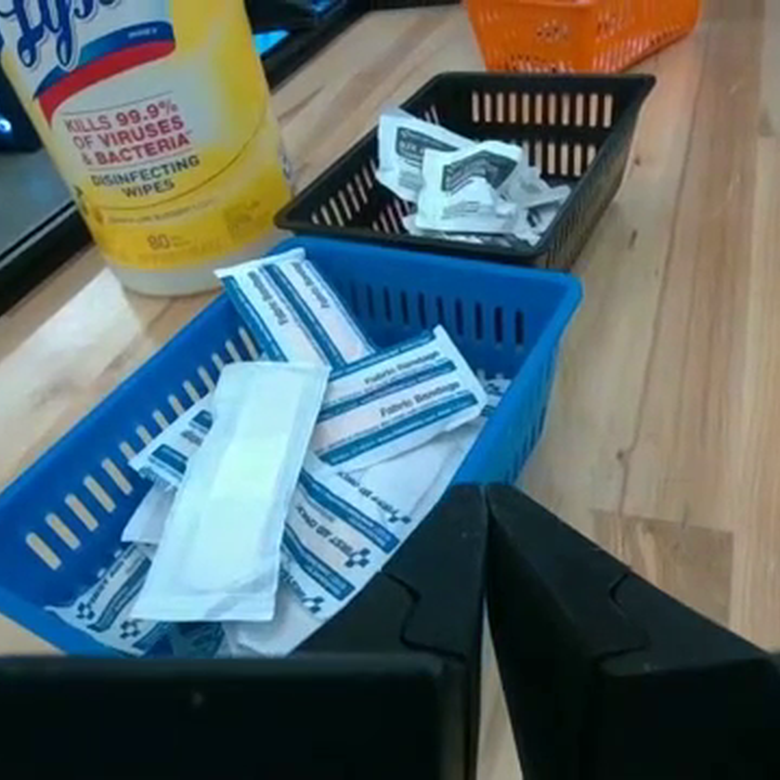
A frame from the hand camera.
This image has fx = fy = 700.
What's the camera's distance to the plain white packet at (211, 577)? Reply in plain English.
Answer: From where the picture was taken, the plain white packet at (211, 577) is about 182 mm away.
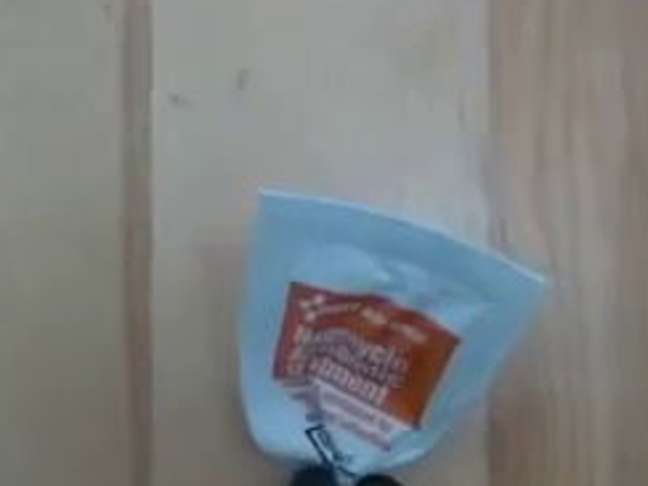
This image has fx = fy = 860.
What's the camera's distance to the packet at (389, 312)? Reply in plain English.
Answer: From where the picture was taken, the packet at (389, 312) is about 100 mm away.
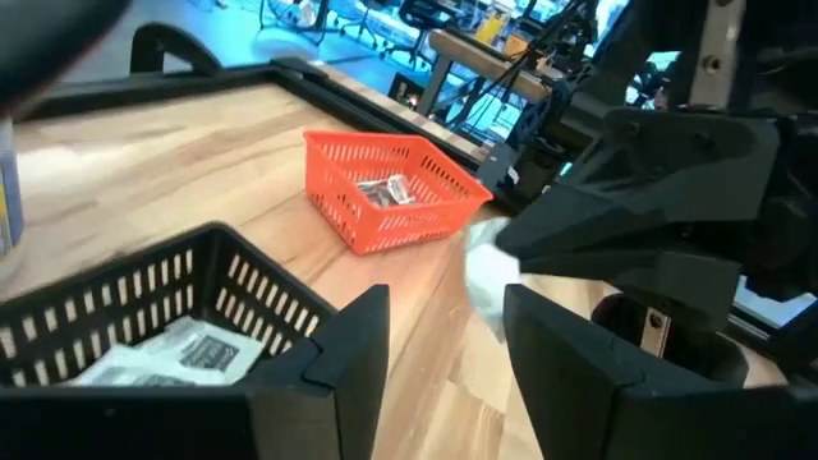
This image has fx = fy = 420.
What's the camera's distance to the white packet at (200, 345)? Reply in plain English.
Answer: From where the picture was taken, the white packet at (200, 345) is about 216 mm away.
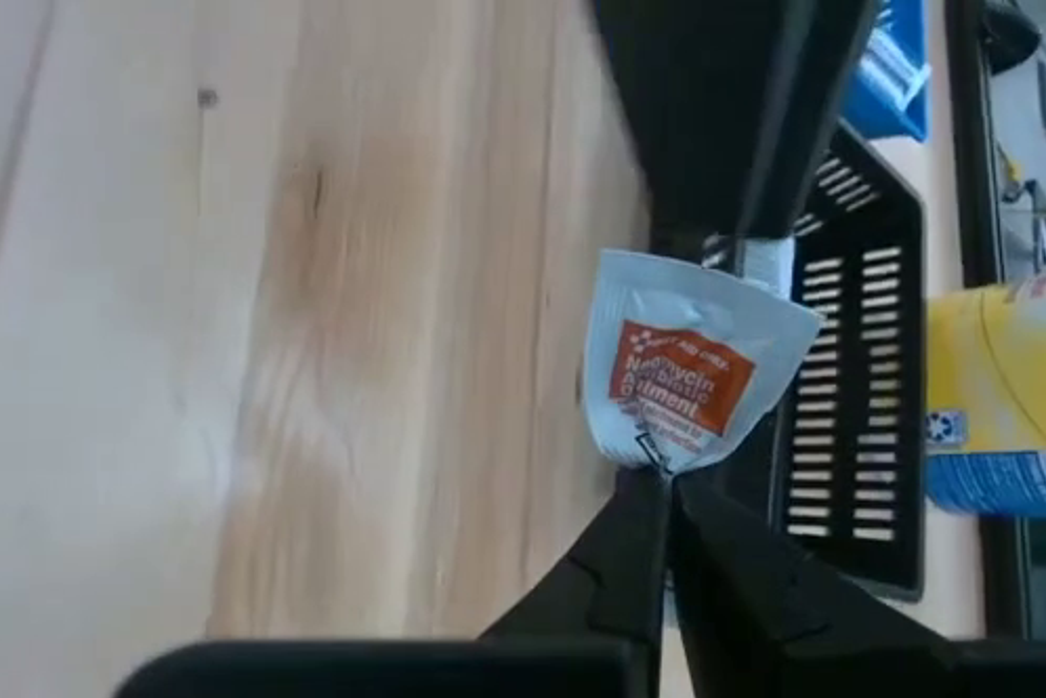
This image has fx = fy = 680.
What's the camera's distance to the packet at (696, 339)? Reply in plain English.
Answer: From where the picture was taken, the packet at (696, 339) is about 99 mm away.
